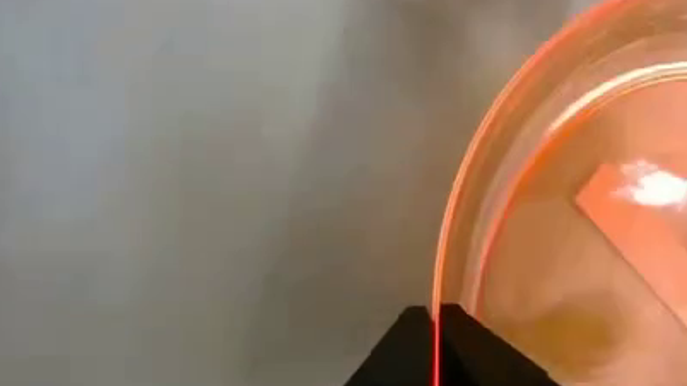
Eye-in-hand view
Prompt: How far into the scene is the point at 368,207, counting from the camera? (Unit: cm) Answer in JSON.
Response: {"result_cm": 13.3}

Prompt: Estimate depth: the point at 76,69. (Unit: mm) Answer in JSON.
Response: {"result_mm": 116}

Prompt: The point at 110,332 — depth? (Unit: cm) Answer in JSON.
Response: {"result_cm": 12.0}

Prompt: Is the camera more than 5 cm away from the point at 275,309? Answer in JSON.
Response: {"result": true}

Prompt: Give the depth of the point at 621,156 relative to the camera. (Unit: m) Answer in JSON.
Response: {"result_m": 0.136}

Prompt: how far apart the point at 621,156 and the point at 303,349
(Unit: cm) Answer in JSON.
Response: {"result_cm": 9.2}

